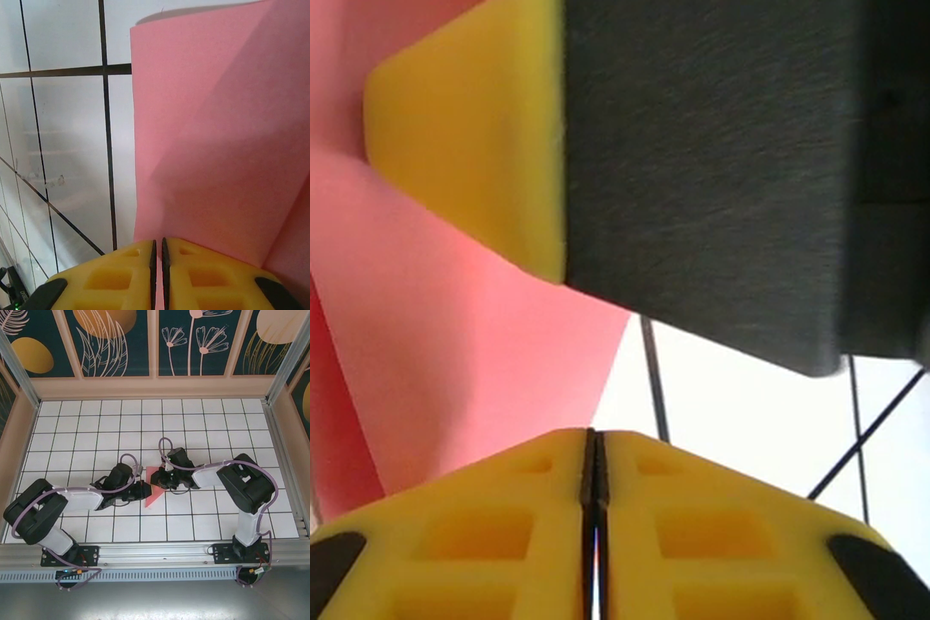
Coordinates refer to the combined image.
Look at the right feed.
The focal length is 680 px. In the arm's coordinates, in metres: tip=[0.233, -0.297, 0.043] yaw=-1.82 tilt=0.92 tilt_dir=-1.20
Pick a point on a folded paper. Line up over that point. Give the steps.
Folded paper: pixel (411, 314)
Going straight down, the gripper lands at: (452, 413)
Offset right in the image ≈ -0.008 m
Offset up in the image ≈ 0.018 m
Image right, in the arm's axes = (cos(yaw), sin(yaw)) = (cos(-1.82), sin(-1.82)) = (-0.247, -0.969)
Image up, in the arm's axes = (-sin(yaw), cos(yaw)) = (0.969, -0.247)
Move = offset right × image right + offset up × image up = -0.008 × (-0.247, -0.969) + 0.018 × (0.969, -0.247) = (0.019, 0.003) m
Target = tip + move = (0.233, -0.297) + (0.019, 0.003) = (0.252, -0.294) m
Length of the move = √(0.019² + 0.003²) = 0.019 m
Lined up before moving (within 0.02 m)? 0.019 < 0.02, so yes
